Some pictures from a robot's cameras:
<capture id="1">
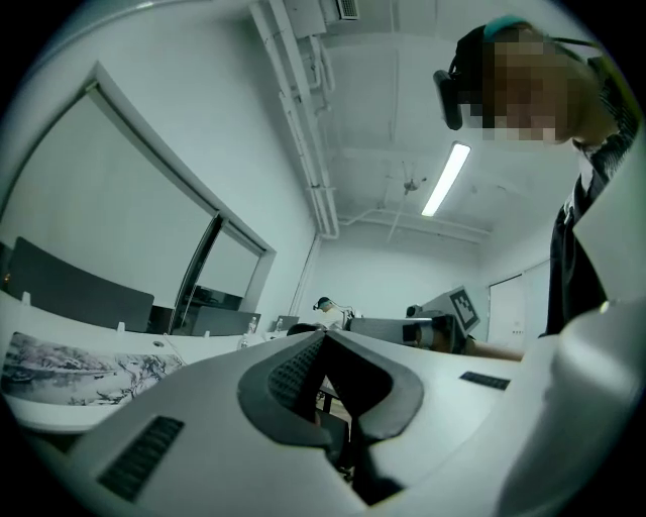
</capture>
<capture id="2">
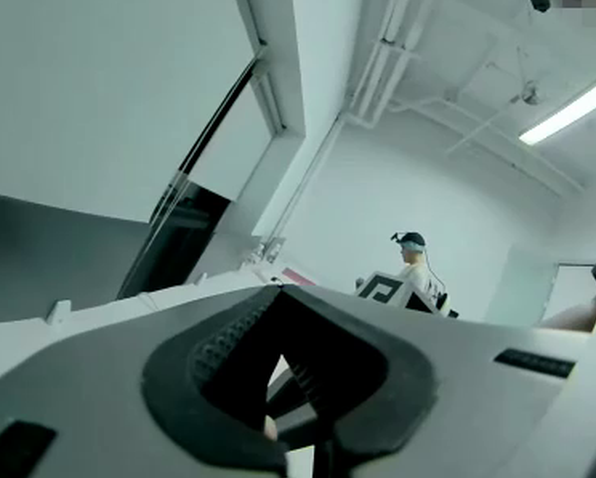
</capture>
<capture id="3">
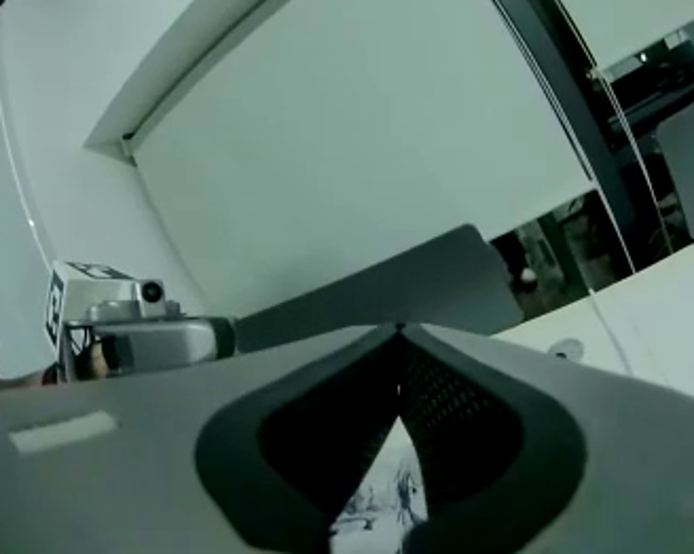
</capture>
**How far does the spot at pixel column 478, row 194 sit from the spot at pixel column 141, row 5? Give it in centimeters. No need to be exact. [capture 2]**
382 cm

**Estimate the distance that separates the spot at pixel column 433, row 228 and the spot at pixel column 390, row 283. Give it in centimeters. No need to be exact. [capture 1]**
156 cm

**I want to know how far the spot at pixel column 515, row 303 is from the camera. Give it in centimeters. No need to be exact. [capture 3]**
56 cm

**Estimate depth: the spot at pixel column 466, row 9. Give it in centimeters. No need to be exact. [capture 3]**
48 cm

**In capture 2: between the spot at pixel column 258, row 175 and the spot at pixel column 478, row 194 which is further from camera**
the spot at pixel column 478, row 194

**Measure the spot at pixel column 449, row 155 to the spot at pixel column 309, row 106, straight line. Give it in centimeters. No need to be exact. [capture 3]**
37 cm

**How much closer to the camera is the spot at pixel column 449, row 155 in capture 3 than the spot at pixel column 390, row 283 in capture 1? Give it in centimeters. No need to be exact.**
215 cm

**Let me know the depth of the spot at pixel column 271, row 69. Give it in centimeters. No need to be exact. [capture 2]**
92 cm

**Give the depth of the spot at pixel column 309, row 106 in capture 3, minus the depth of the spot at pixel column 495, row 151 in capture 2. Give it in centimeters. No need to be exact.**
-199 cm

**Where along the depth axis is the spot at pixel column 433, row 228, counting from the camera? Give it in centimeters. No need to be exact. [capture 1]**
284 cm

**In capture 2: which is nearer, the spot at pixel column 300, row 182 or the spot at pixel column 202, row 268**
the spot at pixel column 202, row 268

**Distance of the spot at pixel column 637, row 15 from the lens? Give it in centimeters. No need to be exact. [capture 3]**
36 cm

